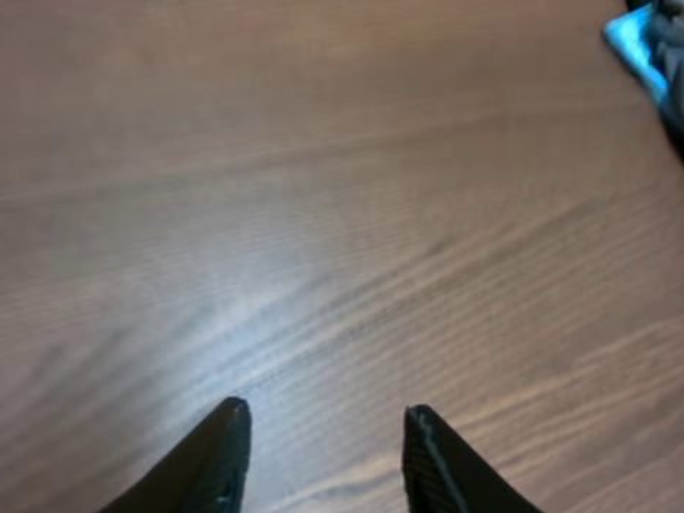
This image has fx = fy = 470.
Less than 70 cm between the lens and pixel (26,77)?
1) Yes
2) No
1
Seen from the camera, which is farther off, pixel (459,221) or pixel (680,72)?
1) pixel (680,72)
2) pixel (459,221)
1
For pixel (490,149) and pixel (512,350), whose distance to the camera is larger?
1) pixel (512,350)
2) pixel (490,149)
2
Depth of pixel (415,210) from the viewer?
1) 138 cm
2) 36 cm
3) 71 cm
4) 269 cm
2
